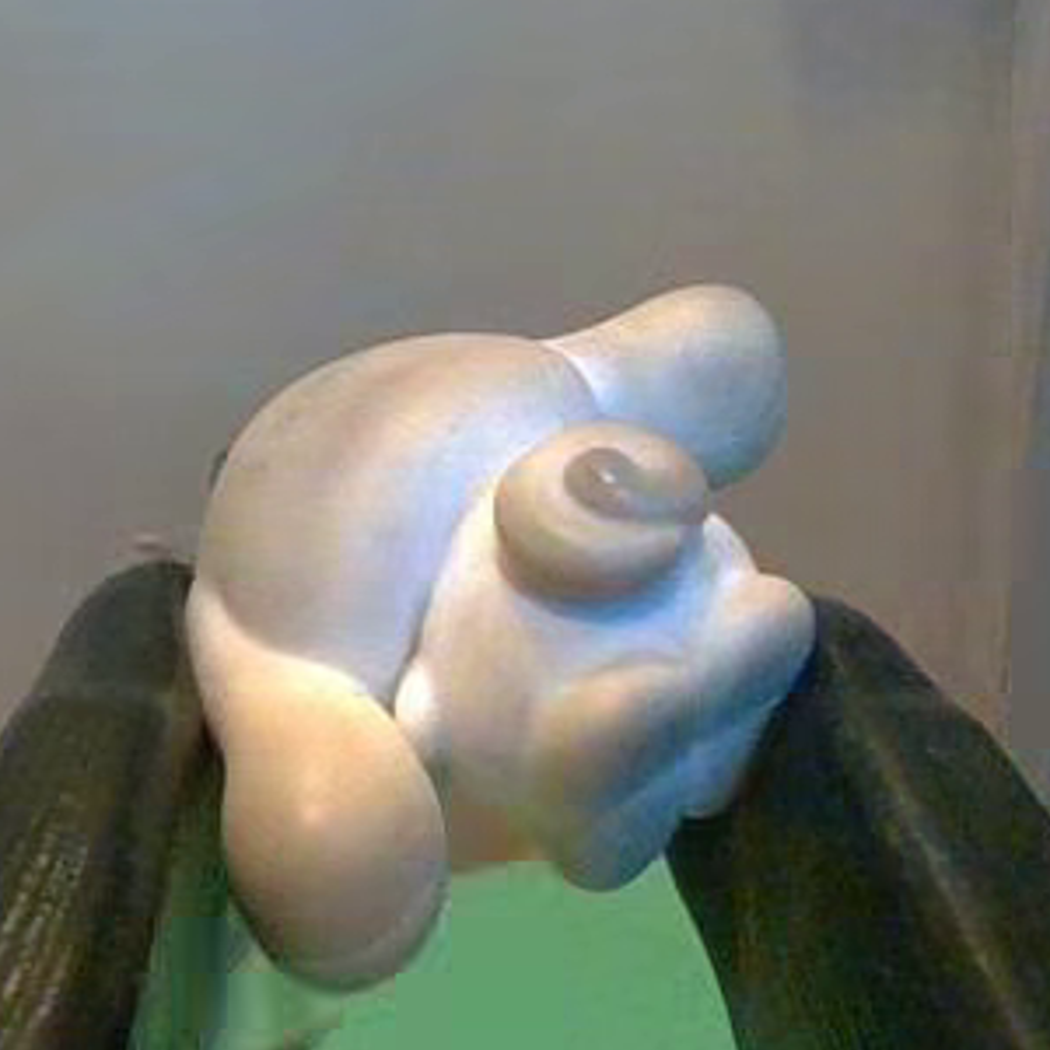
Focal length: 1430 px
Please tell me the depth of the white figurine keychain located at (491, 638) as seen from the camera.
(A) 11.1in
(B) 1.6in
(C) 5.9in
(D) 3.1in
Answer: (D)
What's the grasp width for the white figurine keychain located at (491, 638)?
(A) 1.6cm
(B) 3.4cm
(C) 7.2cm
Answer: (B)
